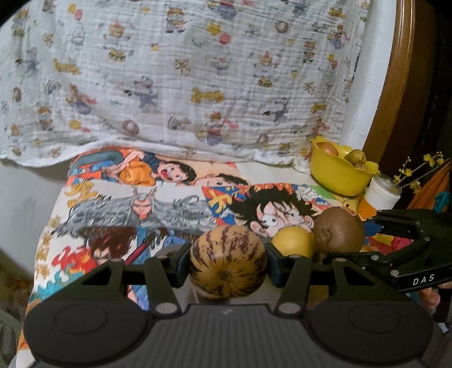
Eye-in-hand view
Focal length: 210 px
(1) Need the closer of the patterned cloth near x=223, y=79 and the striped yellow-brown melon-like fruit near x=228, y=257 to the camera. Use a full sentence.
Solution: Of the striped yellow-brown melon-like fruit near x=228, y=257 and the patterned cloth near x=223, y=79, the one nearer the lens is the striped yellow-brown melon-like fruit.
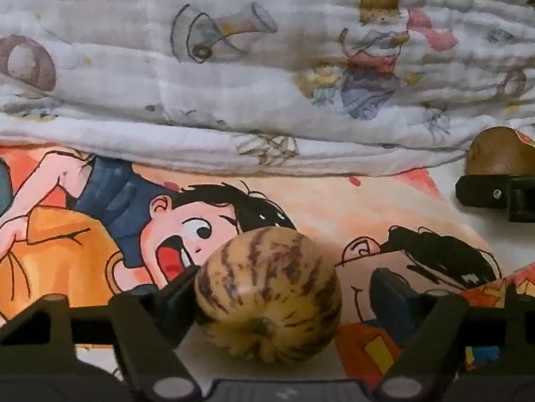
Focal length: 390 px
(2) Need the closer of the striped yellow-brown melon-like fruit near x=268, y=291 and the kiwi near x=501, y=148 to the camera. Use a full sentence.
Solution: Of the kiwi near x=501, y=148 and the striped yellow-brown melon-like fruit near x=268, y=291, the one nearer the lens is the striped yellow-brown melon-like fruit.
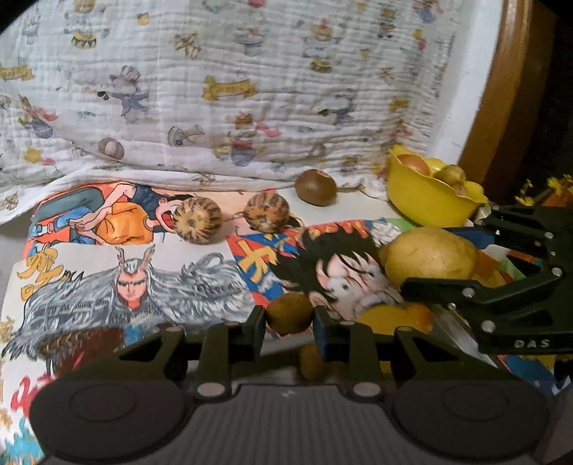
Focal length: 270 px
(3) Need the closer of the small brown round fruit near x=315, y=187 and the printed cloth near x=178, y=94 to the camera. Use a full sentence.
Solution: Of the printed cloth near x=178, y=94 and the small brown round fruit near x=315, y=187, the one nearer the lens is the printed cloth.
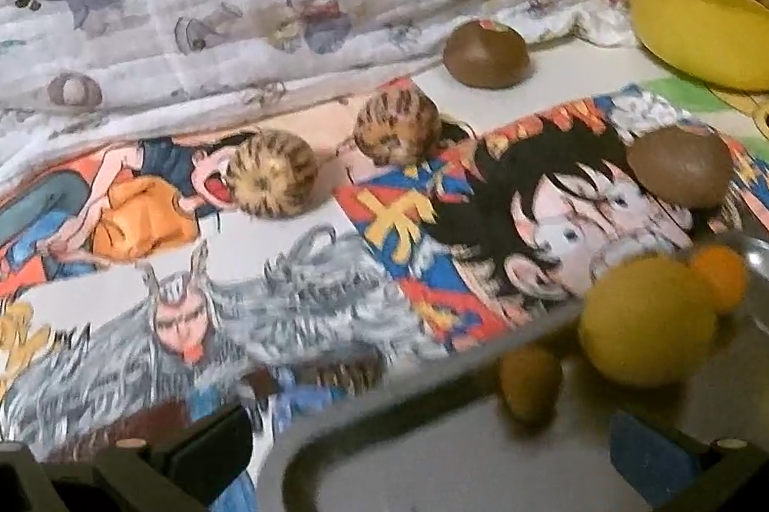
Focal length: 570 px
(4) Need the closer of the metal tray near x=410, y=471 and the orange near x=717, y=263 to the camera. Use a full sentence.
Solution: Of the orange near x=717, y=263 and the metal tray near x=410, y=471, the one nearer the lens is the metal tray.
